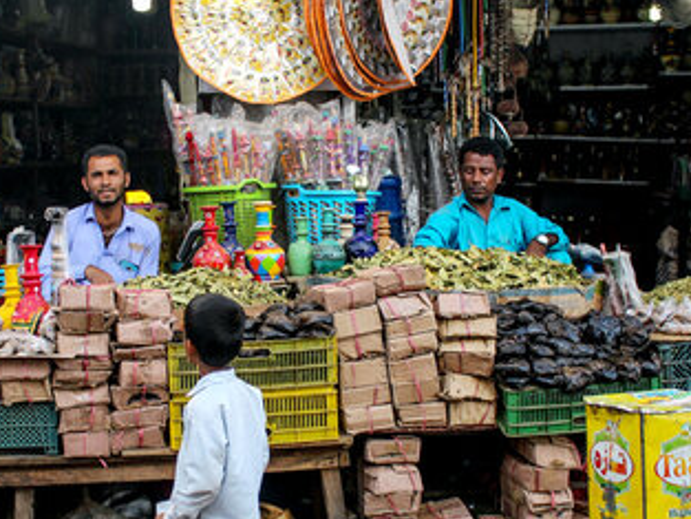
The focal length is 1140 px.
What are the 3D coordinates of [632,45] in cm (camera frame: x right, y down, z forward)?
(275, -205, 1127)

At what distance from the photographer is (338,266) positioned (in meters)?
6.25

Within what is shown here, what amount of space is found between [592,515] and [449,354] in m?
1.69

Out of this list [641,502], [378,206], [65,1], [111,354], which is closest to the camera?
[641,502]

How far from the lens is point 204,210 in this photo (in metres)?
6.00

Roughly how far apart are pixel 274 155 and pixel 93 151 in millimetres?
1031

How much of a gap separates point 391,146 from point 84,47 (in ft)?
11.9

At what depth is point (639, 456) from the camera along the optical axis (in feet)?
10.1

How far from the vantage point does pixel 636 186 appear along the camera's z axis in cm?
1083

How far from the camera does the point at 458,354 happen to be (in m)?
4.96

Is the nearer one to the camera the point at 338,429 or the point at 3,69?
the point at 338,429

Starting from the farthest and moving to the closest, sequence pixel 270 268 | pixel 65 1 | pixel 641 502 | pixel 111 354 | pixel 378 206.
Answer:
pixel 65 1 → pixel 378 206 → pixel 270 268 → pixel 111 354 → pixel 641 502

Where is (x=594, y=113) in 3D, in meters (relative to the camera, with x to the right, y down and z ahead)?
(2.23, -1.30, 10.48)

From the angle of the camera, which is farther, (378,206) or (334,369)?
(378,206)

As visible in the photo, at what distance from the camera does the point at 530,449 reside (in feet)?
16.6

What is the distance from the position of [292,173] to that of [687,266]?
472 cm

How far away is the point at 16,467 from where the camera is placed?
467 centimetres

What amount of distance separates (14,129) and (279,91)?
8.57 feet

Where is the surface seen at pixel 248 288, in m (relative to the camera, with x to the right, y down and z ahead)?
(-0.46, 0.13, 5.33)

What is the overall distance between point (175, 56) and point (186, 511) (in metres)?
6.84

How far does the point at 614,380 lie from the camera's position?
5030 millimetres

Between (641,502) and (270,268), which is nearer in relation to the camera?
(641,502)

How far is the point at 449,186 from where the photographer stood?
7.37 metres
